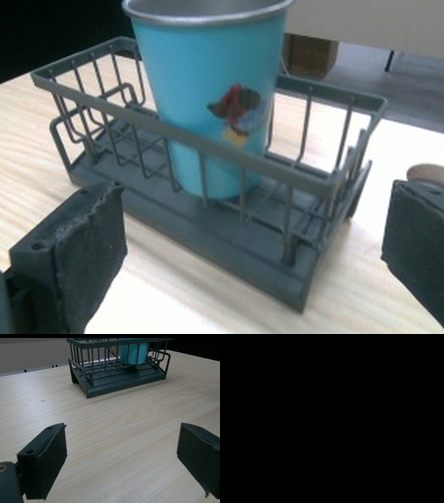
which nearer the surface at (440,173) or the turquoise metal cup seen at (211,89): the turquoise metal cup seen at (211,89)
farther from camera (the surface at (254,56) vs the surface at (287,315)): the surface at (287,315)
the surface at (117,198) observed depth: 93 mm
viewer distance to the surface at (329,29): 1528 mm
camera distance difference the surface at (402,100) vs the surface at (302,230): 1575 mm
